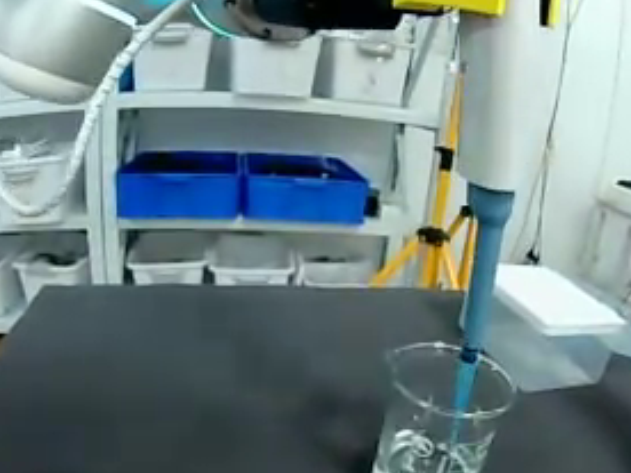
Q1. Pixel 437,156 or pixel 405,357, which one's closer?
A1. I'd say pixel 405,357.

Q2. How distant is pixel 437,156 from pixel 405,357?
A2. It comes to 1.47 metres.

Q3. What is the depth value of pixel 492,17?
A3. Somewhere near 0.15 metres.

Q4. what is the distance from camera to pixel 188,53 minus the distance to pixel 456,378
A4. The gap is 1.26 metres.

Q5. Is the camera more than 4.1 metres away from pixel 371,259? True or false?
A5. false

